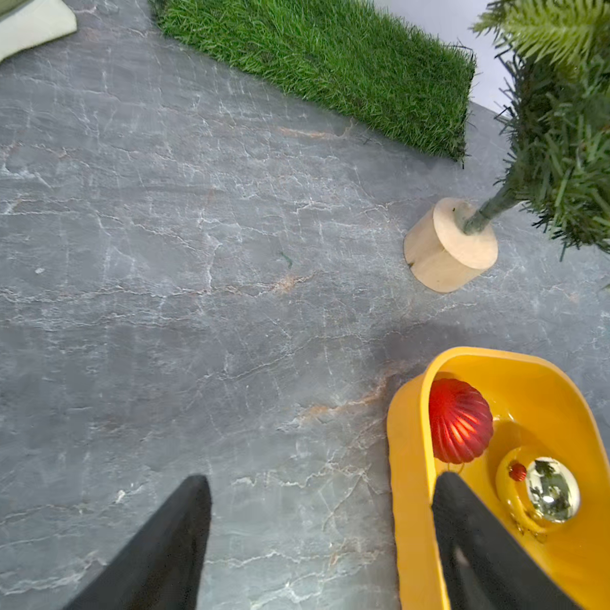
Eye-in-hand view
To aim directly at the yellow tray at (586, 555), the end effector must shift, in its own camera frame, down.
Moving straight along its axis, the tool tip reaches the level of the red bauble at (460, 418) after 11.8 cm.
Relative to the jaws, the side-to-side position of the red bauble at (460, 418) is 10.3 cm to the right.
The lateral move that lines the hand up with the yellow tray at (586, 555) is 19.8 cm to the right.
